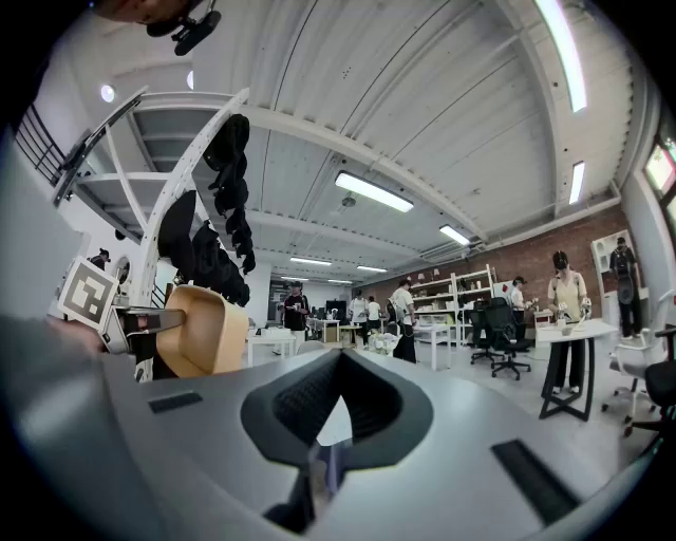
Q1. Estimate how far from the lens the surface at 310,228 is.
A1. Around 328 cm

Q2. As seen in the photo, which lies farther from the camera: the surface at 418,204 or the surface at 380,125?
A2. The surface at 418,204

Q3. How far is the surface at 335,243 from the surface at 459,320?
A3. Around 392 cm

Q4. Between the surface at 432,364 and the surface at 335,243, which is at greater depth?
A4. The surface at 335,243

